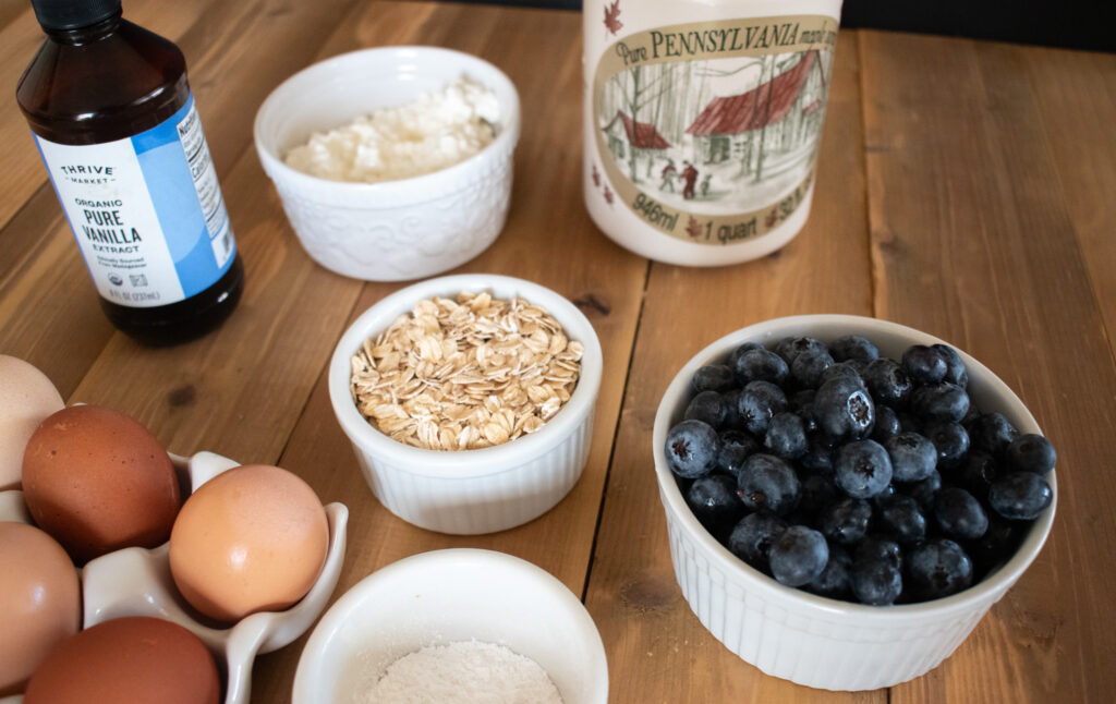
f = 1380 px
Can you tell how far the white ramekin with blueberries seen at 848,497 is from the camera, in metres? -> 0.364m
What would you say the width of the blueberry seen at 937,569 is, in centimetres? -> 1.7cm
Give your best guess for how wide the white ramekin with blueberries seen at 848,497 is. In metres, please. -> 0.107m
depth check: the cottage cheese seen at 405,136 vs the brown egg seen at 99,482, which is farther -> The cottage cheese
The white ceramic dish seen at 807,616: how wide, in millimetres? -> 102mm
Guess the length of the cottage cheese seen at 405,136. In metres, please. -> 0.084m
